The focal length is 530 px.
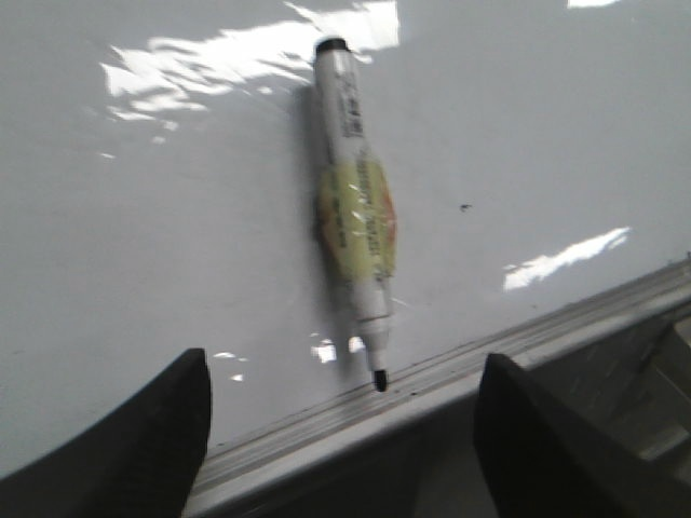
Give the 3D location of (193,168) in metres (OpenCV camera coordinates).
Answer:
(-0.055, -0.025, 0.194)

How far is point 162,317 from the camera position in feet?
0.61

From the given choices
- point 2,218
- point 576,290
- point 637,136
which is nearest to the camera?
point 2,218

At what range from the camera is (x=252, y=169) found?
20.1cm

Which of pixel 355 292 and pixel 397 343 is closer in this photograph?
pixel 355 292

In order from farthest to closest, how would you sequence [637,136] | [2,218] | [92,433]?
[637,136]
[2,218]
[92,433]

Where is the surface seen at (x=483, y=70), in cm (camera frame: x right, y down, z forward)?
(6.2, -7.5, 24.1)

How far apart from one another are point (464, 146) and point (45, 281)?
17.0 cm

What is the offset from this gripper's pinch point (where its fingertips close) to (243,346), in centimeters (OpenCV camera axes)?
(-3.7, 0.7, 7.7)

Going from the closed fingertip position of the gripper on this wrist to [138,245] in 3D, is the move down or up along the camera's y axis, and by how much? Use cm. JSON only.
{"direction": "up", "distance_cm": 3.0}

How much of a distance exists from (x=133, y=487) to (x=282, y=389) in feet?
0.41

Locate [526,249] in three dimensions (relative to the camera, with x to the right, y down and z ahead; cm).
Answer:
(8.0, 0.5, 23.6)

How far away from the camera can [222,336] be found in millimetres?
191

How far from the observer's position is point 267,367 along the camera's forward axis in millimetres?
195

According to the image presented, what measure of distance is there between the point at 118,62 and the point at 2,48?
36mm

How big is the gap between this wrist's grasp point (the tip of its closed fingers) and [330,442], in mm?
88

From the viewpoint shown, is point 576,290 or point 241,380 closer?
point 241,380

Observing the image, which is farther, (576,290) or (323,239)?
(576,290)

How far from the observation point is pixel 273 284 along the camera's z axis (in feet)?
0.65

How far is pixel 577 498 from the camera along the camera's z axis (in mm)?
71

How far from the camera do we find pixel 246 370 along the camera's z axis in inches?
7.57

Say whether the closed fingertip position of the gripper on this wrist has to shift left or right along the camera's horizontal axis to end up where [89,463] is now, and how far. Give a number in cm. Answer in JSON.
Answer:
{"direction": "left", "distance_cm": 3.3}

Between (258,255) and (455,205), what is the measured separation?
8.7 cm

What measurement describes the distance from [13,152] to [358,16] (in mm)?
140

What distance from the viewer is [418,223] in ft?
0.72

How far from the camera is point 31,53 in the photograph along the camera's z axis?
18.3cm

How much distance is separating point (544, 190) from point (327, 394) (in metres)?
0.13
